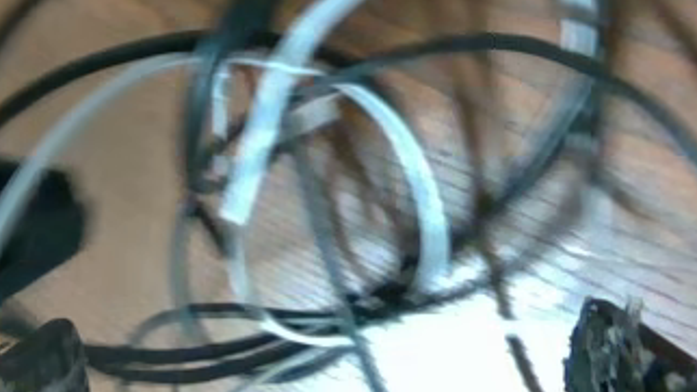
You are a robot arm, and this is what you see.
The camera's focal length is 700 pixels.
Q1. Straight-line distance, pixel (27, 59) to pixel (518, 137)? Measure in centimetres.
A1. Approximately 24.7 cm

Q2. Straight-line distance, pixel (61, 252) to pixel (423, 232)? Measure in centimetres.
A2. Approximately 12.1 cm

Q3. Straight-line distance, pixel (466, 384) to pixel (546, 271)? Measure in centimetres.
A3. Approximately 5.0 cm

